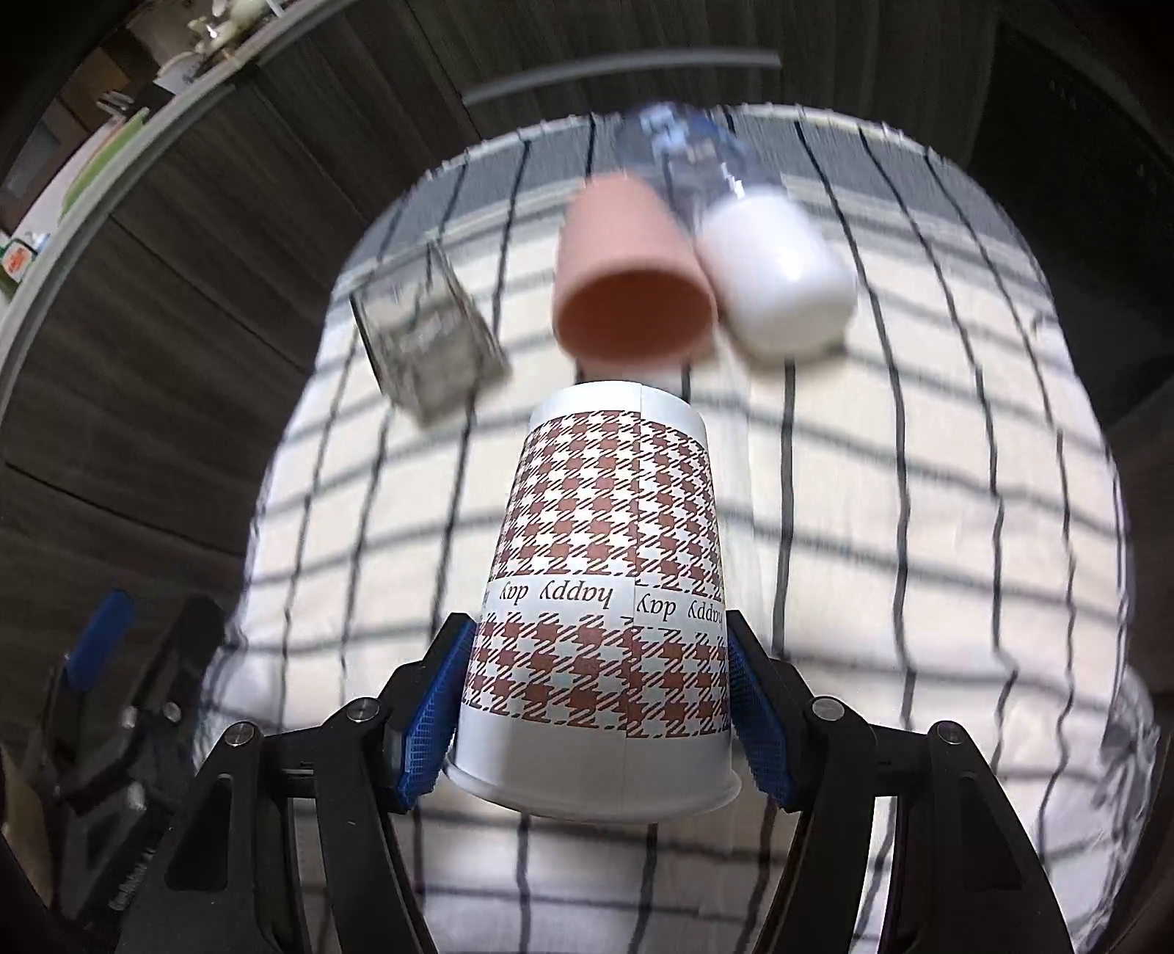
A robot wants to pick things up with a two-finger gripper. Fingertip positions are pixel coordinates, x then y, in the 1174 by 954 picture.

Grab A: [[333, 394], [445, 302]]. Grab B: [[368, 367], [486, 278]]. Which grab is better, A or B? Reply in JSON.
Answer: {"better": "B", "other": "finger_hits_object"}

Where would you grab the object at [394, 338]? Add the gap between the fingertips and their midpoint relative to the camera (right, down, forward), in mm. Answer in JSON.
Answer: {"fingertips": [[372, 377], [491, 285]], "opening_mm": 90, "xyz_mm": [-97, -102, 240]}

